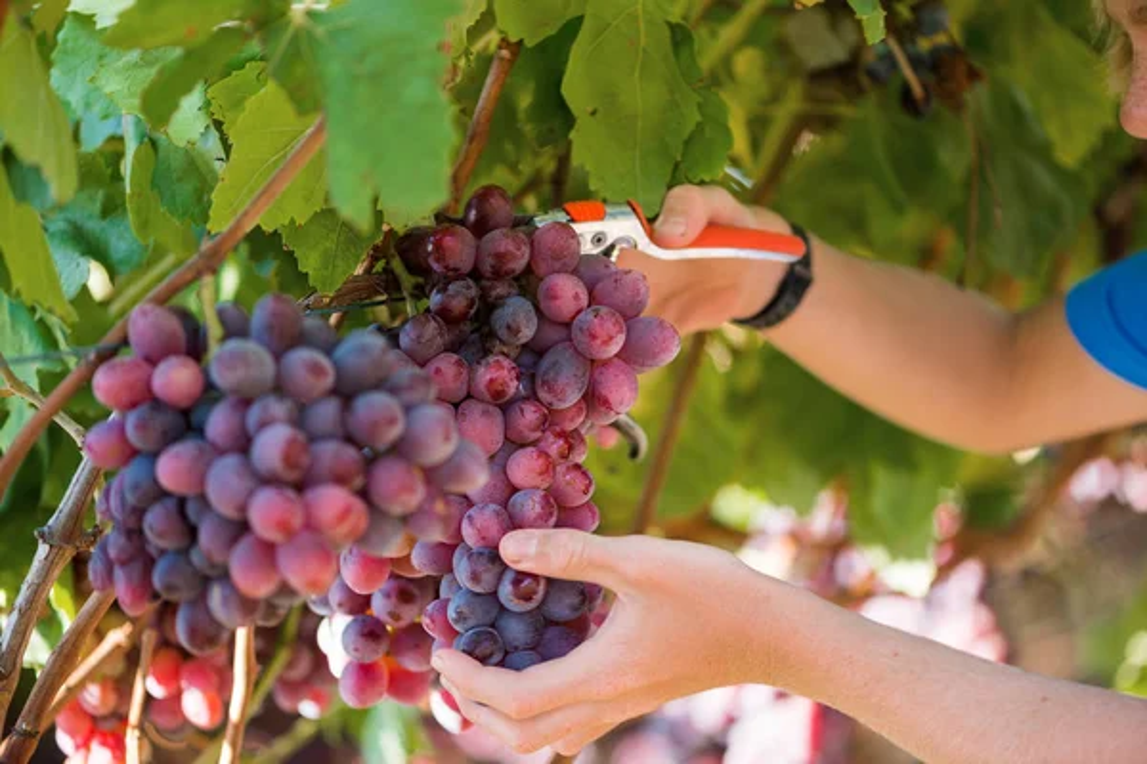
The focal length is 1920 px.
* **lens-to-single grape at pixel x=562, y=377 distance:** 31.3 inches
* **distance camera to the purple grape cluster at pixel x=522, y=411:** 31.0 inches
* **the pruning shears at pixel x=639, y=235 observed depth:** 35.9 inches
* **range delta the spot at pixel x=1033, y=56 minus the spot at pixel x=637, y=350:** 20.2 inches
* **straight-line distance the single grape at pixel x=562, y=377 to the purple grape cluster at pixel x=522, y=411:** 0.9 inches
